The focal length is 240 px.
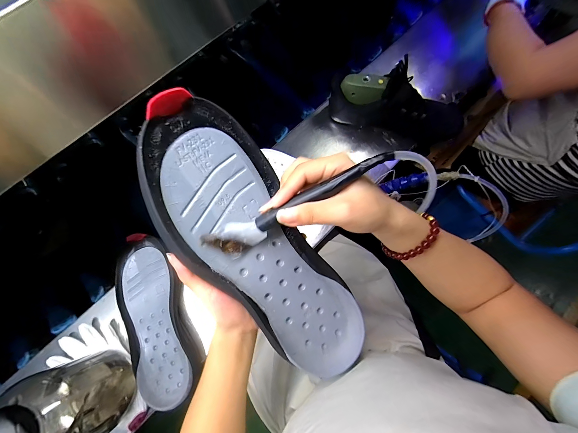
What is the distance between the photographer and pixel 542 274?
1072 mm

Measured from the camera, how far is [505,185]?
0.643 meters

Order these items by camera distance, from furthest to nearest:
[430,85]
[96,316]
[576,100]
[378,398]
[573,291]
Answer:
[573,291] > [430,85] > [96,316] > [576,100] > [378,398]

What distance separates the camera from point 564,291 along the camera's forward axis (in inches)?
41.96

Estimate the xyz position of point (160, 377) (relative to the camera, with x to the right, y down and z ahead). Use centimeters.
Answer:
(-23.1, 29.1, 44.0)

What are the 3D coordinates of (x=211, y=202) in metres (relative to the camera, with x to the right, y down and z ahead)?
(-0.075, -0.014, 0.233)

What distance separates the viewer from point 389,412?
0.194 meters

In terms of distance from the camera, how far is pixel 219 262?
23.8 cm

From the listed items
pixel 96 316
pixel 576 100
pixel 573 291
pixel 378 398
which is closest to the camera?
pixel 378 398

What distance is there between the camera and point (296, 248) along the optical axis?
26.1 cm

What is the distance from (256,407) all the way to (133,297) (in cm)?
31.4

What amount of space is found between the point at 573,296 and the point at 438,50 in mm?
1245

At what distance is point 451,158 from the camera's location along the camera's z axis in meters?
0.611

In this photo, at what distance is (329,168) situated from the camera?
0.205m

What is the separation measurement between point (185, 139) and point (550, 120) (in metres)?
0.631

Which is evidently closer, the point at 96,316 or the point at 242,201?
the point at 242,201

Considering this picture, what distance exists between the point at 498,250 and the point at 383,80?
1.117 m

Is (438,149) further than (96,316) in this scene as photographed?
Yes

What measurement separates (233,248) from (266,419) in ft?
1.234

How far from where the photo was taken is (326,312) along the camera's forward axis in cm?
28.0

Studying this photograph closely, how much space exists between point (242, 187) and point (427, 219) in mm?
189

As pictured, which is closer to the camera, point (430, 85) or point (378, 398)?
point (378, 398)

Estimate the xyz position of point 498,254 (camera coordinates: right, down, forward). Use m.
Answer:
(0.997, 0.184, 1.165)
